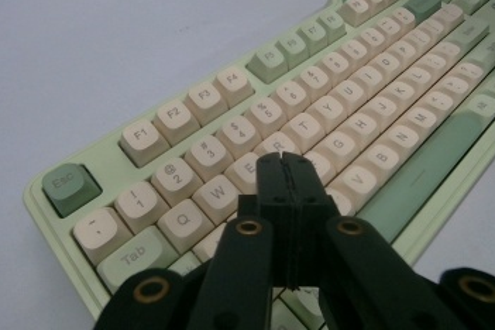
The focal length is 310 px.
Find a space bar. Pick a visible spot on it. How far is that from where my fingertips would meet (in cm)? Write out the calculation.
Where the fingertips would meet: at (274, 181), depth ~ 11.4 cm
Space bar: at (392, 206), depth ~ 13.6 cm
Ahead = object depth - fingertip depth = 13.6 - 11.4 = 2.2 cm
Right of the fingertips ~ 5.5 cm
Down from the fingertips ~ 1.3 cm
Total distance = sqrt(ahead**2 + right**2 + down**2) = sqrt(2.2**2 + 5.5**2 + 1.3**2) = 6.1 cm
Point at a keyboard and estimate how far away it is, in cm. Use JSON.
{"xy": [392, 89], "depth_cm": 17.6}
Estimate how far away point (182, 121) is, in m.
0.151
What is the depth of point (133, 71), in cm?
22.6
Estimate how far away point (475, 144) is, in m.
0.162
